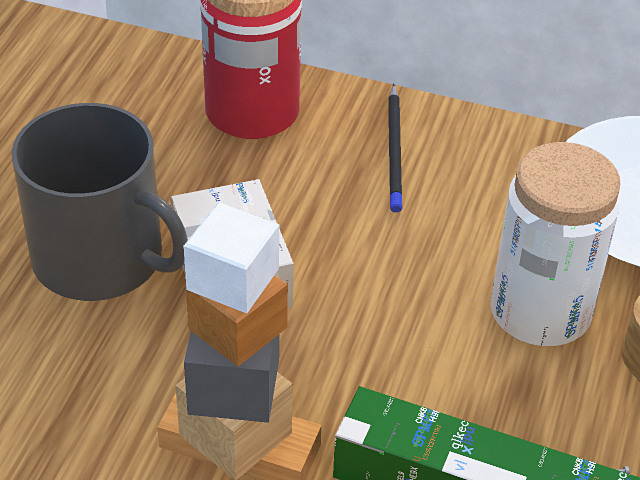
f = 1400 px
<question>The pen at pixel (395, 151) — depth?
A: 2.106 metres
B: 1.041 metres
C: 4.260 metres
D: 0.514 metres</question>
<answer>B</answer>
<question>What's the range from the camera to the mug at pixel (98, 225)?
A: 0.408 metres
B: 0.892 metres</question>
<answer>B</answer>
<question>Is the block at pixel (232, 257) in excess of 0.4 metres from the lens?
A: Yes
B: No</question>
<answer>A</answer>
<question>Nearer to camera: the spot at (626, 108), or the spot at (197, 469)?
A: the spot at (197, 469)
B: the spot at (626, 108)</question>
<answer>A</answer>
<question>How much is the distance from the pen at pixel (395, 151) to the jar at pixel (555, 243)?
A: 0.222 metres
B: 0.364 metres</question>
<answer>A</answer>
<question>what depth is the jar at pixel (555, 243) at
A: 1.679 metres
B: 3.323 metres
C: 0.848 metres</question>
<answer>C</answer>
